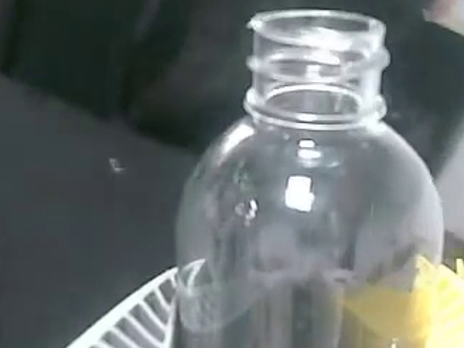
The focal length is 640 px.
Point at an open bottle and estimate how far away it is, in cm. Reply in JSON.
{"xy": [304, 194], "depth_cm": 9.2}
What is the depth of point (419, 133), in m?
1.914
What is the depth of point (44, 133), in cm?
49.4
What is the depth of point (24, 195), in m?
0.422
